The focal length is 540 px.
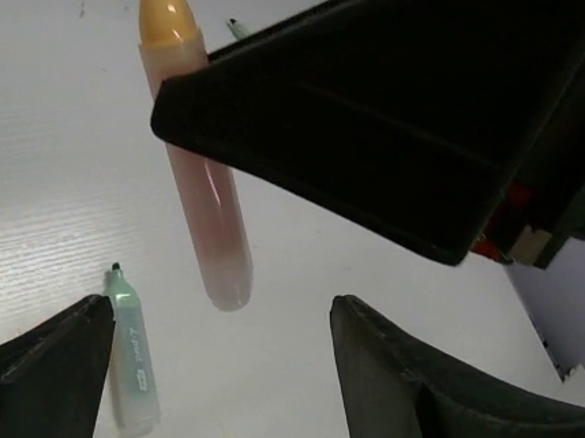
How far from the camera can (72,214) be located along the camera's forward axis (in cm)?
33.1

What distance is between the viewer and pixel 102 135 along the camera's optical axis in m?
0.371

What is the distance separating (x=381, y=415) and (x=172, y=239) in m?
0.295

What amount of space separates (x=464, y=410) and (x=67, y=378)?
0.261ft

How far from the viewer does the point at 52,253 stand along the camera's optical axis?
12.26 inches

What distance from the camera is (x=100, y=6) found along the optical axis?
0.420m

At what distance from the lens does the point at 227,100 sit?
0.121 m

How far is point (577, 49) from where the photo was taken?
0.106m

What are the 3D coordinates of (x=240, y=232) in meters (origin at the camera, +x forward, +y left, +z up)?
(0.152, 0.015, -0.004)

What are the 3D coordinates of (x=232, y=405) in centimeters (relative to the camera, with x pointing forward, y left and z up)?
(35.4, 4.1, -12.7)

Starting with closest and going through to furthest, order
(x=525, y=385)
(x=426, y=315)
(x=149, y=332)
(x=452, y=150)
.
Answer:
(x=452, y=150) < (x=149, y=332) < (x=426, y=315) < (x=525, y=385)

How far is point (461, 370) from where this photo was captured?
9.2cm

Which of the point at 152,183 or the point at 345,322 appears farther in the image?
the point at 152,183

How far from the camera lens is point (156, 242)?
365mm

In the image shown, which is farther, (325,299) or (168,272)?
(325,299)

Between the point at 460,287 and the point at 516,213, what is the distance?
20.16 inches

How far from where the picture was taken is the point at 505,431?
5.4 cm

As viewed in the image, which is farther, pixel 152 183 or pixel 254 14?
pixel 254 14

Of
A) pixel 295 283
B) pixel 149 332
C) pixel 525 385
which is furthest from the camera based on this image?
pixel 525 385

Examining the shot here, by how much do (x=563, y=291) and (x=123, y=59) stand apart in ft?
2.025

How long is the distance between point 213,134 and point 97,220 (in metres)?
0.245

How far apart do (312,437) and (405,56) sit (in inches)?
13.32

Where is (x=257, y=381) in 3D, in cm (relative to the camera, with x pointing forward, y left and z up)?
(37.5, 2.6, -11.6)
